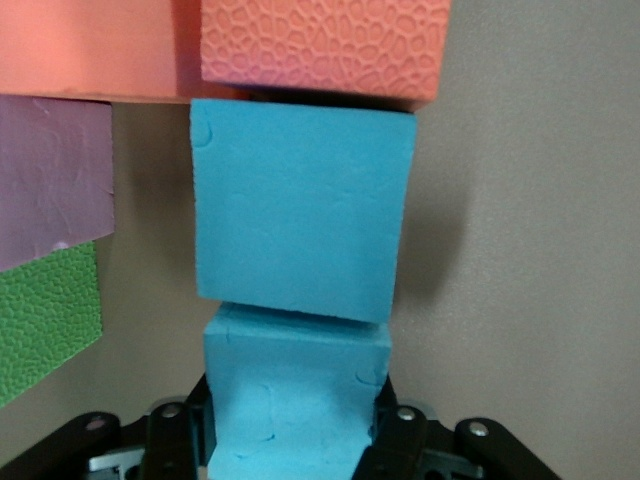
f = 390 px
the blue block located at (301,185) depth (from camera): 4.1 inches
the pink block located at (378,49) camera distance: 3.6 inches
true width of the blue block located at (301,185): 2.3 inches
